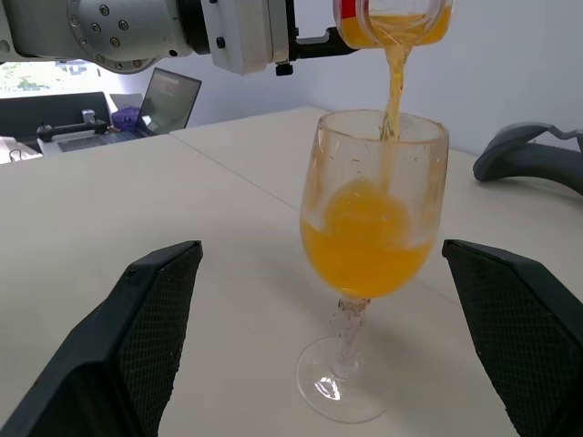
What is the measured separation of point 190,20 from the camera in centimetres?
21.0

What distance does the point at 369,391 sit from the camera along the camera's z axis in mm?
241

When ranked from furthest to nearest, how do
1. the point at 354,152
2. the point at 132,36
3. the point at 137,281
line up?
the point at 132,36, the point at 354,152, the point at 137,281

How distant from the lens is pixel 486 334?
0.267ft

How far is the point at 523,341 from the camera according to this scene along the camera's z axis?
0.069 meters

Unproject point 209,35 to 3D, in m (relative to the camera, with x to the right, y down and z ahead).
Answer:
(-0.044, -0.104, 0.203)

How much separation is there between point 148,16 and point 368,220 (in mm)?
175

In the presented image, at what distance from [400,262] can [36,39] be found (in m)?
0.244

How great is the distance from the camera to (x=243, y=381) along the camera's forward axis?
0.243 m

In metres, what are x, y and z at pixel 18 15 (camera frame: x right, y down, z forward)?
(-0.155, -0.117, 0.206)

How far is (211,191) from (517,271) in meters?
0.451

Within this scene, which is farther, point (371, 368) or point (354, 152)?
point (371, 368)

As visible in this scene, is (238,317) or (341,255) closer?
(341,255)

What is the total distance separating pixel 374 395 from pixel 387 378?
0.70 inches

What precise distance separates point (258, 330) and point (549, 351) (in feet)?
0.780

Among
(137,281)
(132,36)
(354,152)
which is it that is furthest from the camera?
(132,36)

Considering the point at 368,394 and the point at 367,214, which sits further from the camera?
the point at 368,394

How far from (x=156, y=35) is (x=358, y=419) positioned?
26.8 cm

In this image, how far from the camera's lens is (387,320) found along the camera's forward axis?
0.962ft

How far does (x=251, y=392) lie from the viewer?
237mm

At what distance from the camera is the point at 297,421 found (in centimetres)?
22.1

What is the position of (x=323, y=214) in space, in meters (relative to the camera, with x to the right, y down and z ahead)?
(0.017, -0.001, 0.162)

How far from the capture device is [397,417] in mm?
226
